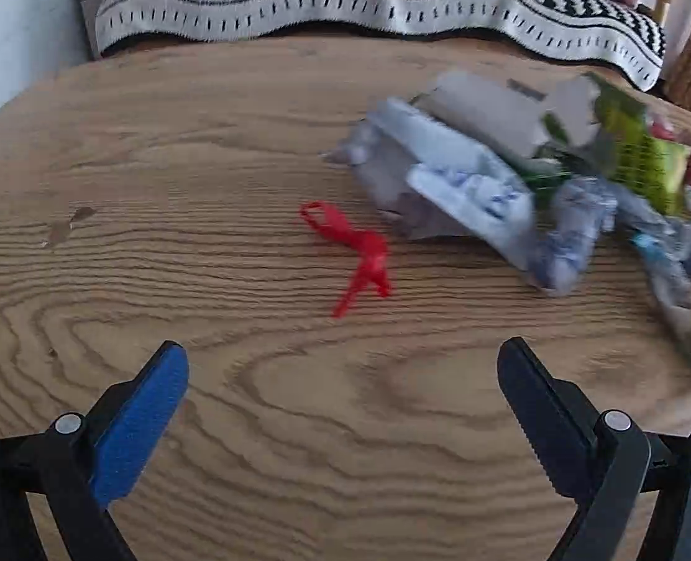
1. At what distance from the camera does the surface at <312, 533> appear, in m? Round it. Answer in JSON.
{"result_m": 0.12}
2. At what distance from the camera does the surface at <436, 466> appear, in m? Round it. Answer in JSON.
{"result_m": 0.13}
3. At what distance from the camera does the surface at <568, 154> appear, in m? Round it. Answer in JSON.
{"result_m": 0.19}
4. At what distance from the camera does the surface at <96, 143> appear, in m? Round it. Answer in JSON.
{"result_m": 0.24}
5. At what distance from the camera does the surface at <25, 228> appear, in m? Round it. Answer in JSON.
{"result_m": 0.19}
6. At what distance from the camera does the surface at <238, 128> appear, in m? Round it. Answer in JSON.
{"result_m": 0.25}
